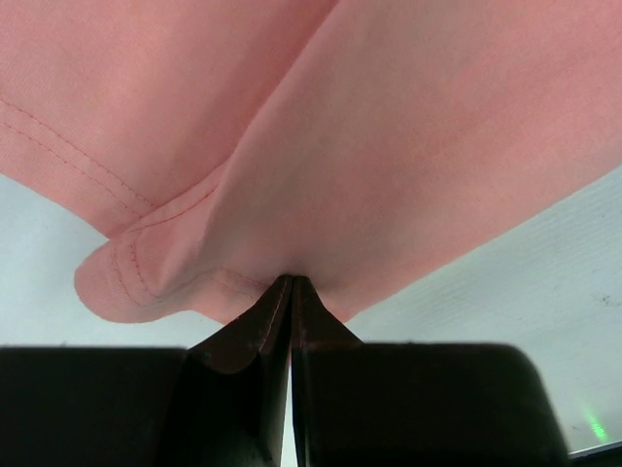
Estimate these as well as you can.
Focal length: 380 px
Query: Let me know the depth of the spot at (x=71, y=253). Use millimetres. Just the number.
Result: 144
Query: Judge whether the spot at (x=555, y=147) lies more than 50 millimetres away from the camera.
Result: Yes.
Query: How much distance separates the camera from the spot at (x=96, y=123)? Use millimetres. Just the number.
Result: 109
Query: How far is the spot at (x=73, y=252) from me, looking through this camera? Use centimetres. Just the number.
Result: 14.4
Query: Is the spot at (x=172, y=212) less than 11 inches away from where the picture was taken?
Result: Yes.
